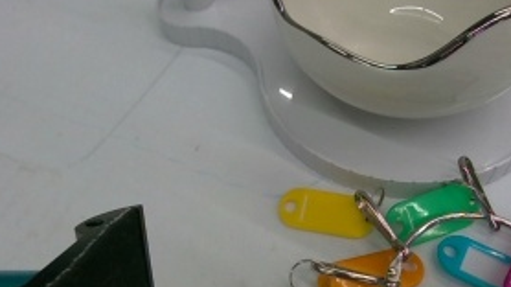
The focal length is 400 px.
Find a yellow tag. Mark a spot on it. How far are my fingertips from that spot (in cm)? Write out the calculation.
Where the fingertips would meet: at (327, 227), depth ≈ 11.2 cm
Yellow tag: at (324, 212), depth ≈ 19.7 cm
Forward = object depth - fingertip depth = 19.7 - 11.2 = 8.5 cm
Right of the fingertips ≈ 0.5 cm
Down from the fingertips ≈ -0.2 cm
Straight-line distance = √(forward² + right² + down²) = √(8.5² + 0.5² + (-0.2)²) = 8.5 cm
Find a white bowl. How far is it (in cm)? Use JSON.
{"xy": [421, 39], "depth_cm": 21.8}
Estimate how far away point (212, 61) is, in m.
0.257
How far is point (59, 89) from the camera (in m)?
0.257
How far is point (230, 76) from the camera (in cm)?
24.9
